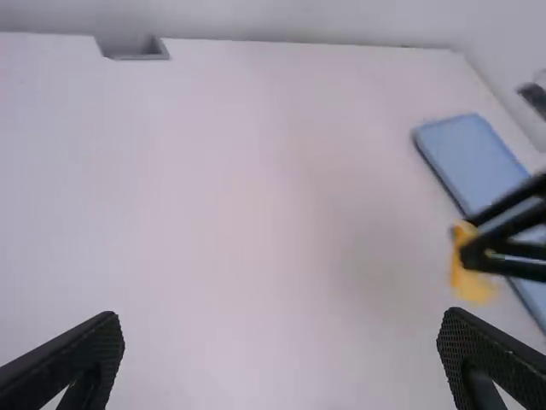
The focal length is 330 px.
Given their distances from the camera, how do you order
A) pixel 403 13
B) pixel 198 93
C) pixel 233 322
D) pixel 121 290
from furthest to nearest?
pixel 403 13, pixel 198 93, pixel 233 322, pixel 121 290

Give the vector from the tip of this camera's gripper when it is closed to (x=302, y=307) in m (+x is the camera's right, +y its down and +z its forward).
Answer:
(0.019, 0.052, 0.197)

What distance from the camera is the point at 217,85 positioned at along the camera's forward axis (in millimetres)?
369

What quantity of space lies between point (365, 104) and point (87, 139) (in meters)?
0.39

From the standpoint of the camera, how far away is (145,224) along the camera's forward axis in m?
0.26

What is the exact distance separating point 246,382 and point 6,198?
0.21 m

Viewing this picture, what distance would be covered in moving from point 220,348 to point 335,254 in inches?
5.84

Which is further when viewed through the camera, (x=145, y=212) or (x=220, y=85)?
(x=220, y=85)

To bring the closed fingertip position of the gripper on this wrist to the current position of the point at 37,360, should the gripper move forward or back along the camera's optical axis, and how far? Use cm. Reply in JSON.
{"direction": "back", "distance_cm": 3.0}

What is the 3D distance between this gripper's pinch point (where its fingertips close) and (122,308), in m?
0.17

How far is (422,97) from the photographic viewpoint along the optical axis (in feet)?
2.02

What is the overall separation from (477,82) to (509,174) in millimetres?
306

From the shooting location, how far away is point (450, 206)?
48.9cm

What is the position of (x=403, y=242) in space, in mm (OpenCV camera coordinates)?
(147, 41, 400)

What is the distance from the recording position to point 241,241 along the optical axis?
293mm

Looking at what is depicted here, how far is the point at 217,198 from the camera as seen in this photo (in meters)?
0.30

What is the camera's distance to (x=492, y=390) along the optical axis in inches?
3.17

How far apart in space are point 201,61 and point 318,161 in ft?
0.57

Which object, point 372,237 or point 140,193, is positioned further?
point 372,237

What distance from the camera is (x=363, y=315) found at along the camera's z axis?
0.32 meters

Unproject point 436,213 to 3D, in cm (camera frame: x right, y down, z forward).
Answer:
(21.8, 0.8, 46.3)

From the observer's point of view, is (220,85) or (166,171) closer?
(166,171)

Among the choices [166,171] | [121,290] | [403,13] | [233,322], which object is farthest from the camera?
[403,13]

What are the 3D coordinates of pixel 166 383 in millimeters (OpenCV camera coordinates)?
(-75, 115, 217)

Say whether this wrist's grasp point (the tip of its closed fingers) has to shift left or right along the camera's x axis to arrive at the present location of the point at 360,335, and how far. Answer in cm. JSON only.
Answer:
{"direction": "right", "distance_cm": 7.4}

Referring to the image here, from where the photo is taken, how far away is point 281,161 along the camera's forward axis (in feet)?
1.19

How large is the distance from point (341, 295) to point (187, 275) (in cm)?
14.8
